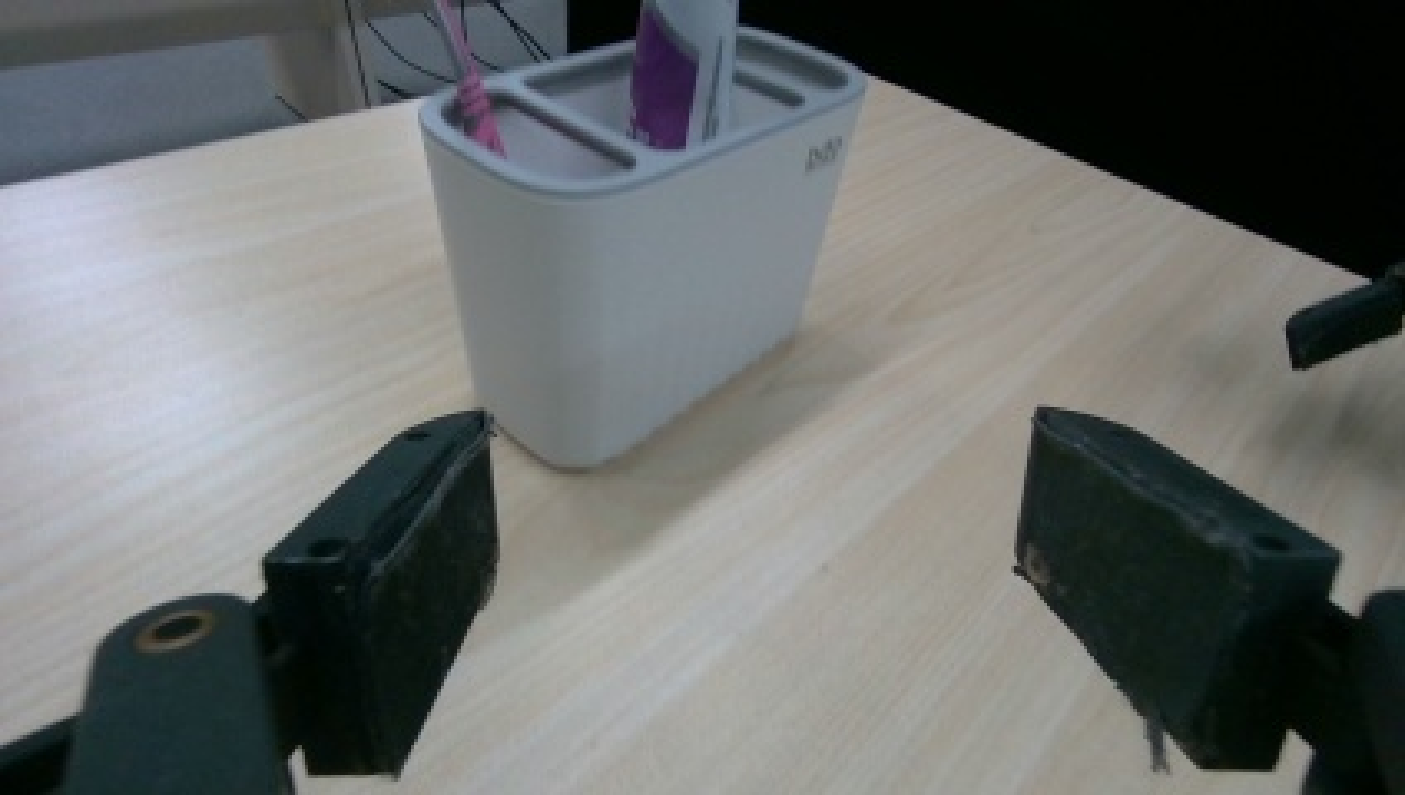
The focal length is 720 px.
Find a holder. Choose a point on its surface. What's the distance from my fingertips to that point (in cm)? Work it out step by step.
Where the fingertips would meet: pixel (763, 445), depth ≈ 11.4 cm
Holder: pixel (641, 233), depth ≈ 19.6 cm
Ahead = object depth − fingertip depth = 19.6 − 11.4 = 8.2 cm
Right of the fingertips ≈ -2.6 cm
Down from the fingertips ≈ -5.2 cm
Total distance = √(ahead² + right² + down²) = √(8.2² + (-2.6)² + (-5.2)²) = 10.1 cm
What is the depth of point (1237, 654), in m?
0.064
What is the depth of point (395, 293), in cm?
32.0
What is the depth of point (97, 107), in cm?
175.4
